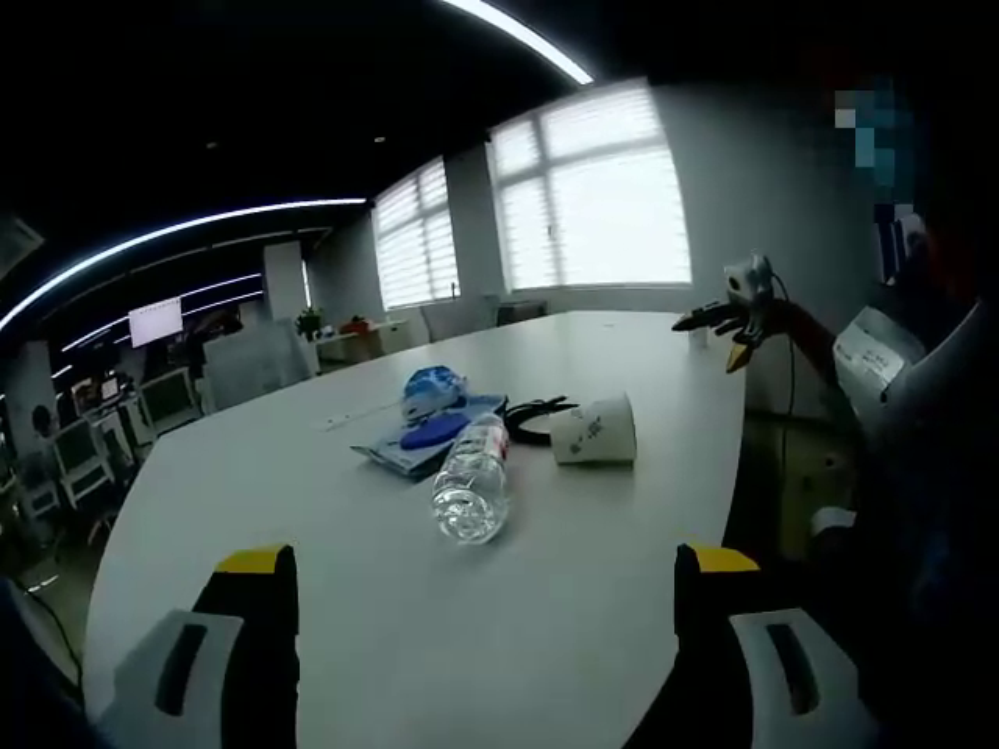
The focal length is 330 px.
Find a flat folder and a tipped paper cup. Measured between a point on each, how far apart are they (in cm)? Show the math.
Flat folder: at (409, 447), depth ≈ 40.2 cm
Tipped paper cup: at (593, 431), depth ≈ 31.0 cm
Offset across the image ≈ 20.4 cm
Depth offset = 40.2 - 31.0 = 9.2 cm
Straight-line distance = √(offset across the image² + depth offset²) = √(20.4² + 9.2²) = 22.4 cm
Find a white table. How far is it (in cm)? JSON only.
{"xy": [391, 624], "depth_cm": 17.9}
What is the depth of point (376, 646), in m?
0.160
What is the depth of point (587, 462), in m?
0.348
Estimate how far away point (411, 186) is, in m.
3.568
